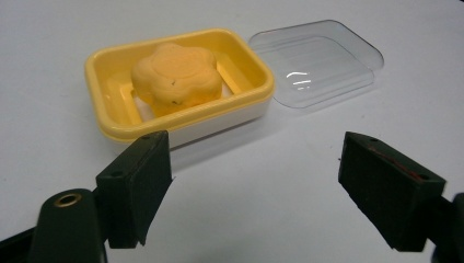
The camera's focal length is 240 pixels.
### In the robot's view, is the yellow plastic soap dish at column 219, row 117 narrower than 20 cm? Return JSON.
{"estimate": true}

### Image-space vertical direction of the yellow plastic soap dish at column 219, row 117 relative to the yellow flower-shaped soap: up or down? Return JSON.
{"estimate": "down"}

